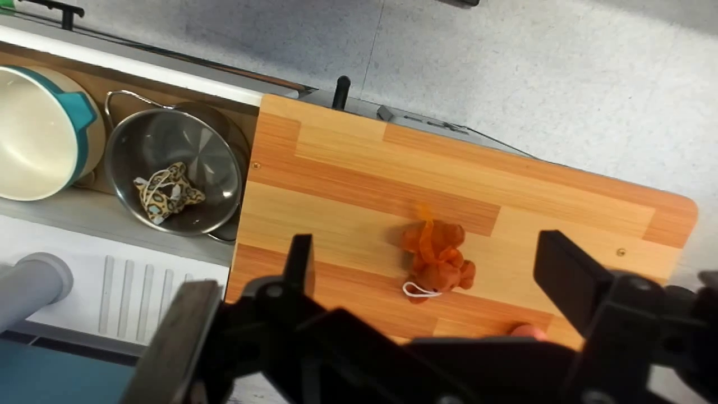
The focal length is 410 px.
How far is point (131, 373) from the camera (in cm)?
33.8
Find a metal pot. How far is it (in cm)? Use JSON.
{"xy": [183, 132], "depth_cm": 44.4}
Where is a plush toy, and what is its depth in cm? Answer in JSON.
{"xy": [440, 272], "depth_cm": 33.2}
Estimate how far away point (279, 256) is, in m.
0.380
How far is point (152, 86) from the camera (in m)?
0.419
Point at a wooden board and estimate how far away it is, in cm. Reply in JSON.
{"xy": [348, 170], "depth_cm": 35.7}
